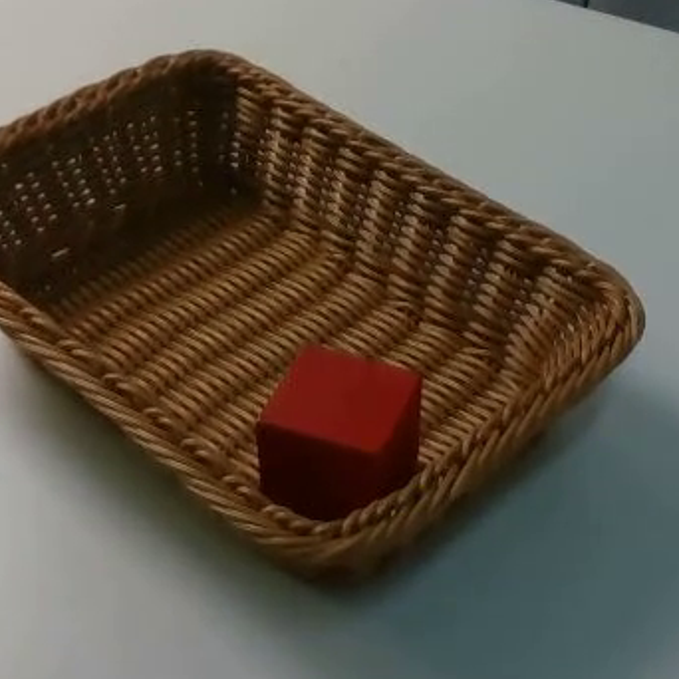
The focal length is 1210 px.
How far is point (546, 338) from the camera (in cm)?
52.1
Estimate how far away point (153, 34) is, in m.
0.756
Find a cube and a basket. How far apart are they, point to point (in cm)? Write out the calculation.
Cube: at (336, 429), depth: about 43.1 cm
Basket: at (413, 175), depth: about 54.7 cm
Difference across the image: about 12.4 cm
Depth difference = 54.7 - 43.1 = 11.6 cm
Straight-line distance = sqrt(difference across the image^2 + depth difference^2) = sqrt(12.4^2 + 11.6^2) = 17.0 cm
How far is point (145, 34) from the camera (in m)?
0.756
